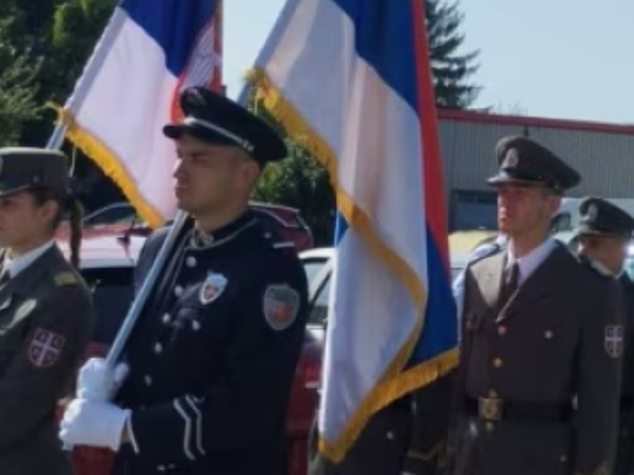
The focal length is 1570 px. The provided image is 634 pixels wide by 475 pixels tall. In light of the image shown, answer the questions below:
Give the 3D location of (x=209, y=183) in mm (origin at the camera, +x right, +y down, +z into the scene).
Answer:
(-272, -138, 4033)

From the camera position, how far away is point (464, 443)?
4913 mm

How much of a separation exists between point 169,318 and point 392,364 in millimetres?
1079

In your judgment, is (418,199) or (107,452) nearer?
(418,199)

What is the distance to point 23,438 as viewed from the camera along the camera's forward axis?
424 centimetres

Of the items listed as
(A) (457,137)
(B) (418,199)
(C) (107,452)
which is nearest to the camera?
(B) (418,199)

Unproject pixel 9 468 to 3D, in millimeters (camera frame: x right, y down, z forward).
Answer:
(-808, 609, 4215)

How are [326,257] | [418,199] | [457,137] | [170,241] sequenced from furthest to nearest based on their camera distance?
[457,137], [326,257], [418,199], [170,241]

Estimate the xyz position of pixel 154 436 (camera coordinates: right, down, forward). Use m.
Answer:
(-0.39, 0.48, 3.79)

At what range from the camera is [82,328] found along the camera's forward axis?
14.1 feet

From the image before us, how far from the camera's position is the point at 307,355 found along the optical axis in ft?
23.4

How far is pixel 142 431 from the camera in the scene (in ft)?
12.5

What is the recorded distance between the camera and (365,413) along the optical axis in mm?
4923

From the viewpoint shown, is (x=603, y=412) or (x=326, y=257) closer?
(x=603, y=412)

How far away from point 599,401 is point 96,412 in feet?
5.47

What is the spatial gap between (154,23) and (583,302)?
5.96 feet

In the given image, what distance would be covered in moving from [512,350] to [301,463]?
2.40 meters

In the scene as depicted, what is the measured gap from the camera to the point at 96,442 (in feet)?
12.3

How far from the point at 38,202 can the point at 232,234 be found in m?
0.69

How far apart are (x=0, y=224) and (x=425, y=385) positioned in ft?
4.88

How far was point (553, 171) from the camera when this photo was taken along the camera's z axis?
4871 mm

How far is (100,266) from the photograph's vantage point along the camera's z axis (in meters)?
7.08

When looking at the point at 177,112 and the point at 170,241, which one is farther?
the point at 177,112
